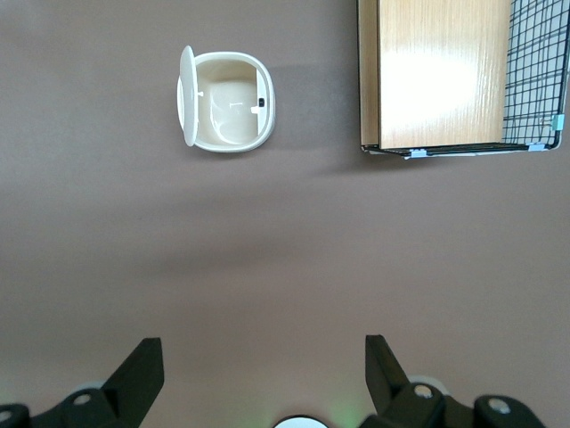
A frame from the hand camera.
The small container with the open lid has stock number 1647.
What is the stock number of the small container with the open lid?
Its stock number is 1647.
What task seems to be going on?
Possibly opening or closing a small bin
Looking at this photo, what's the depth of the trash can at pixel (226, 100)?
23.2 in
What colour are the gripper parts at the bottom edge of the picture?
Black
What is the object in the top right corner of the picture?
A black wire basket with wooden boards
